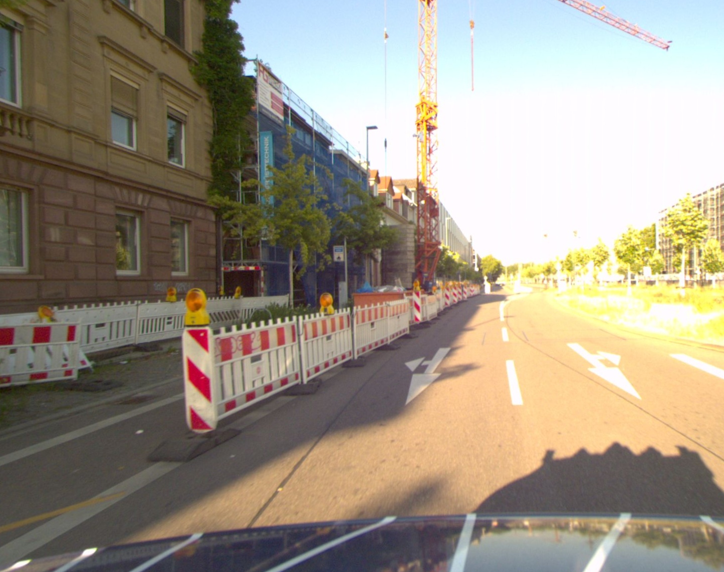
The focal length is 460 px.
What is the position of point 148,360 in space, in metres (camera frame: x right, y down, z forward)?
(-4.31, 1.61, 11.28)

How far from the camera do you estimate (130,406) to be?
788 centimetres

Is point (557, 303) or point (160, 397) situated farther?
point (557, 303)

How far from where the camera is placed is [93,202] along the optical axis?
13768 millimetres

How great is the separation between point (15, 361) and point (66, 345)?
1.32 metres

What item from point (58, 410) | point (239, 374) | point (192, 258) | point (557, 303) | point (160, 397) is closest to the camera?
point (239, 374)

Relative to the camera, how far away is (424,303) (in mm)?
16960

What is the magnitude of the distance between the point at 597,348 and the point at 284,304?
37.0 feet

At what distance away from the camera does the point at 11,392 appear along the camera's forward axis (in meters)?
7.91

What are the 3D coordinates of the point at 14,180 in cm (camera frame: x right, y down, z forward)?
(-697, -223, 1176)

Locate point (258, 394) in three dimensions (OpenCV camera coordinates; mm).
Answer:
(-1167, 1358, 6202)

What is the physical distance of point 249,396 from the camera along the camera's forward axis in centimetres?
603

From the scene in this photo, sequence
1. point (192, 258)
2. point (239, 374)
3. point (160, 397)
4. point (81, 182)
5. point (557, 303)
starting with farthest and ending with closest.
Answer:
point (557, 303)
point (192, 258)
point (81, 182)
point (160, 397)
point (239, 374)

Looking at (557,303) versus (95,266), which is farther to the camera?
(557,303)

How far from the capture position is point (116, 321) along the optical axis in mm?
11391

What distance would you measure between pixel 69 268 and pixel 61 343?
5.37 m

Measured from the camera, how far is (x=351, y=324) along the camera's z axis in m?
8.94

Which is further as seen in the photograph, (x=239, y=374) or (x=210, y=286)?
(x=210, y=286)

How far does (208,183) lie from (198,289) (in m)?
3.99

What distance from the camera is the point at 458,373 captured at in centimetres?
812

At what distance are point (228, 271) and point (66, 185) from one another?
248 inches

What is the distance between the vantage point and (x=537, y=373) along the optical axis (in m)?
7.54

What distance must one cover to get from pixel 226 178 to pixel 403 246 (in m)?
12.4
